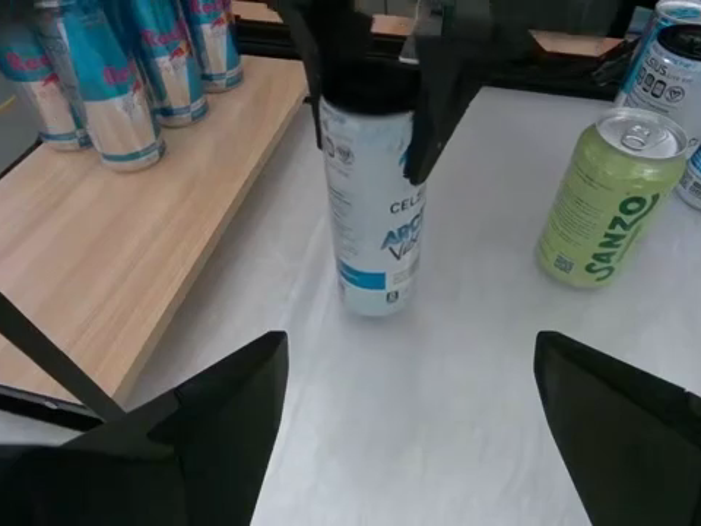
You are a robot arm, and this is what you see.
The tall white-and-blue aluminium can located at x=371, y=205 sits 25.7 cm from the camera.
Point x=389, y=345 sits 32.9 cm from the camera.
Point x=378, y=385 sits 30.9 cm from the camera.
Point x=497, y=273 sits 36.8 cm from the camera.
